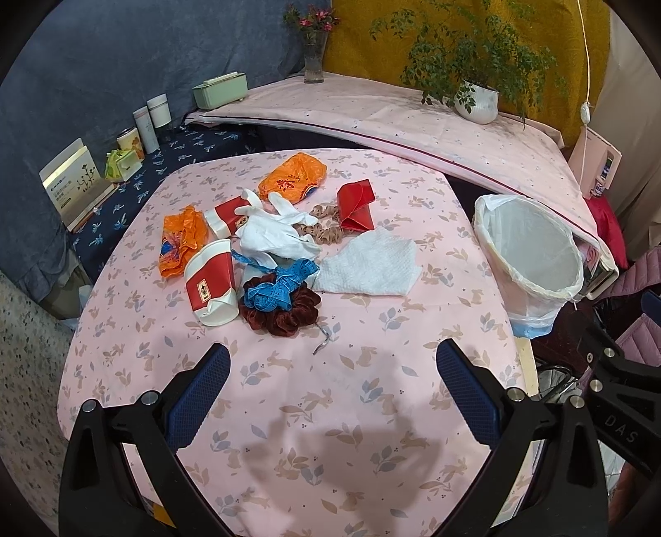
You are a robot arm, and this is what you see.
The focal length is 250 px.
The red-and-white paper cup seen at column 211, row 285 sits 280 mm from the camera.
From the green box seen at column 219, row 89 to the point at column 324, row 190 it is 706 mm.
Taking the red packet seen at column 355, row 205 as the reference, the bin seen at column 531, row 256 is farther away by 117 mm.
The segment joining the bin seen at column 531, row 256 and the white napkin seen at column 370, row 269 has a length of 434 mm.
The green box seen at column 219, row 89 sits 698 mm from the camera.
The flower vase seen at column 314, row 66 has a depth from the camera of 920 mm.
